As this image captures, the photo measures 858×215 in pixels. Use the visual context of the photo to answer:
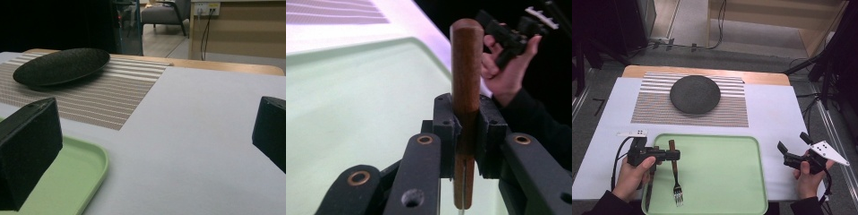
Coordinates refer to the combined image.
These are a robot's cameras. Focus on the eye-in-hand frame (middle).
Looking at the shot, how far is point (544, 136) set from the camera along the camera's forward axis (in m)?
0.44

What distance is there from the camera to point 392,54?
0.29 metres

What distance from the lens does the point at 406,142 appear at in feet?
0.66

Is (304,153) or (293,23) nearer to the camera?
(304,153)

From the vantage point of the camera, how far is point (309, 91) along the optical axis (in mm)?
161

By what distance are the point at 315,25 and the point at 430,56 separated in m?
0.20

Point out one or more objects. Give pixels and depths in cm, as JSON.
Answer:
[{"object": "pale green plastic tray", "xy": [342, 102], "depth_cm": 17.7}]

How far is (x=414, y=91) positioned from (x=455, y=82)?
18.8 cm

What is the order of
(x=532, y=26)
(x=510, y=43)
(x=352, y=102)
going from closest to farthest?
1. (x=352, y=102)
2. (x=510, y=43)
3. (x=532, y=26)

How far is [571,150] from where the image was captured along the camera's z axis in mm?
416

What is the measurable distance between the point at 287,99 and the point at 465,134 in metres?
0.13

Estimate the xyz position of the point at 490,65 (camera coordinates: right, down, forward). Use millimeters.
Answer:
(143, -97, 443)

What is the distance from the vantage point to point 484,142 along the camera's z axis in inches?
3.12

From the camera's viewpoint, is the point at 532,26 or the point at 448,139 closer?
the point at 448,139

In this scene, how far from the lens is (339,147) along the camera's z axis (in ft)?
0.49

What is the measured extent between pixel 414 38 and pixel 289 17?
19.6 centimetres

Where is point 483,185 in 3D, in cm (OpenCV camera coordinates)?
(7.4, 10.5, 25.6)

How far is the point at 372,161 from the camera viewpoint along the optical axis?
0.16 meters
